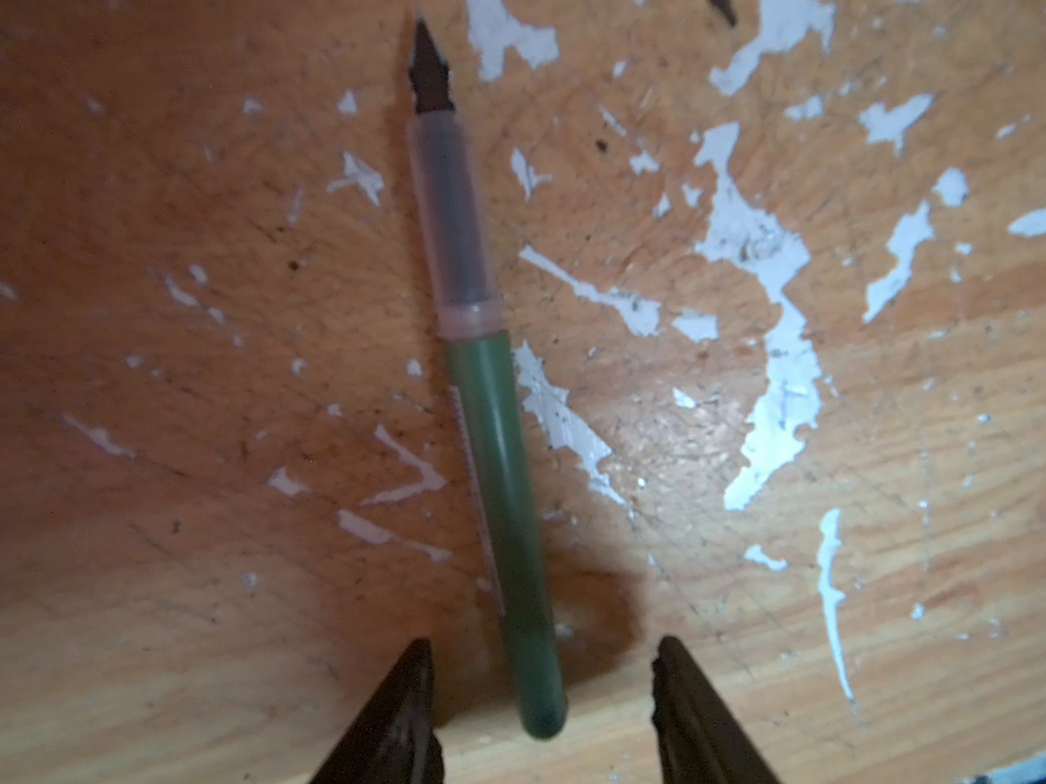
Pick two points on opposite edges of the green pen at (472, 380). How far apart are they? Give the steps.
Physical size ≈ 1.1 cm
Opposite edges: (451, 384), (512, 373)
Size in the image = √((512 − 451)² + (384 − 373)²) = 62 px
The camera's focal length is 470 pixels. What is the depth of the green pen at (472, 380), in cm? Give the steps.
Depth = focal length × physical size ÷ size in the image = 470 × 1.1 ÷ 62 = 8.3 cm
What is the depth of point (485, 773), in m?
0.11
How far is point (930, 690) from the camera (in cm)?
12.0
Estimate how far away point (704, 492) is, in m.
0.10
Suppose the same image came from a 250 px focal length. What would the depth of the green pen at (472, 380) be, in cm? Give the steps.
Depth = focal length × physical size ÷ size in the image = 250 × 1.1 ÷ 62 = 4.4 cm
